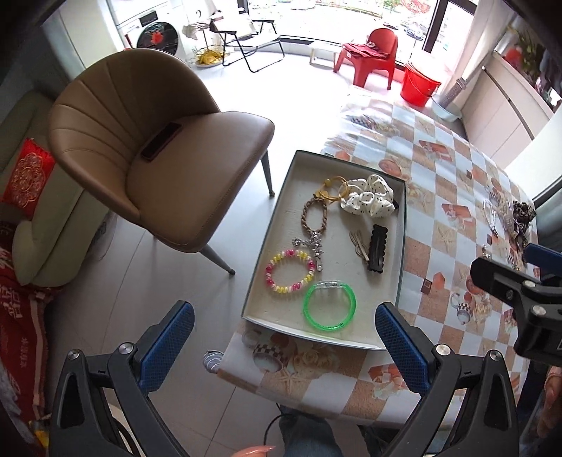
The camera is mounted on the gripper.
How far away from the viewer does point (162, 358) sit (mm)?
About 71 mm.
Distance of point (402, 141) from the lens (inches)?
About 16.5 in.
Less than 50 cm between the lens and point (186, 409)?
No.
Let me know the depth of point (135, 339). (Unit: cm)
About 79.2 cm.
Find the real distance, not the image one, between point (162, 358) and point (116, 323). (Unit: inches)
About 45.7 in.
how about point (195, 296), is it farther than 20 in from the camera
Yes.
